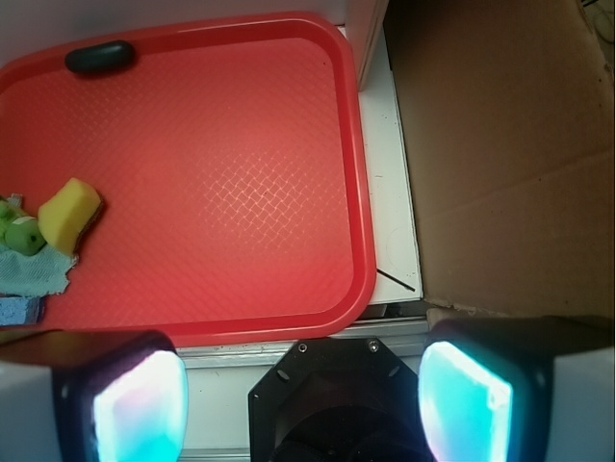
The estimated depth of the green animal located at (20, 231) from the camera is 25.8 cm.
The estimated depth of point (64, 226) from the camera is 26.0 cm.
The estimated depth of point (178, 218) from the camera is 29.1 cm.
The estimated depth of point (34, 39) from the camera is 28.5 cm.
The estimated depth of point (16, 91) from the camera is 30.9 cm.
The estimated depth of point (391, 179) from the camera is 29.1 cm.
